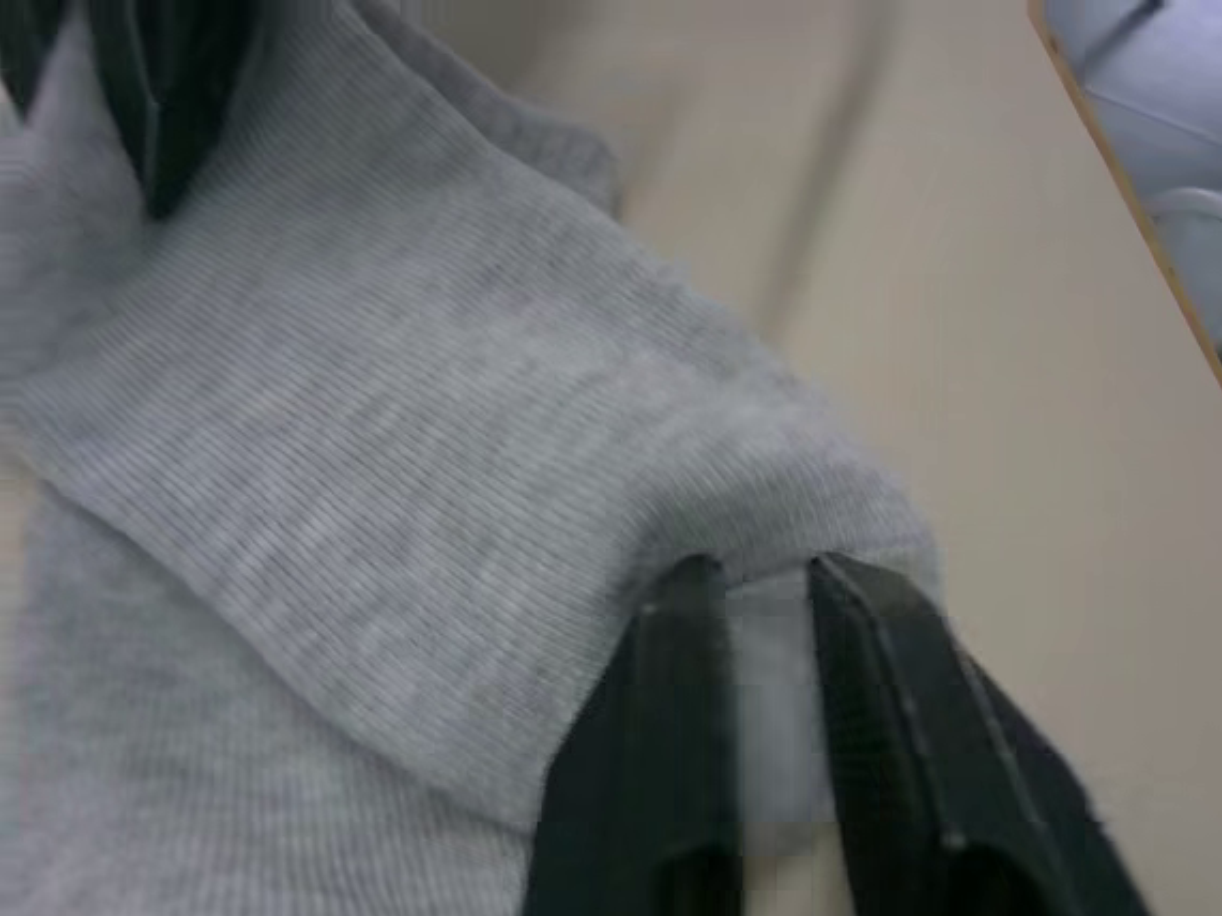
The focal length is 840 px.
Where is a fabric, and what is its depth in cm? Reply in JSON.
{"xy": [377, 426], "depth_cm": 10.2}
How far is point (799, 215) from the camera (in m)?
0.15
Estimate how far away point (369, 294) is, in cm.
11.4
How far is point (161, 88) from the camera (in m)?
0.11
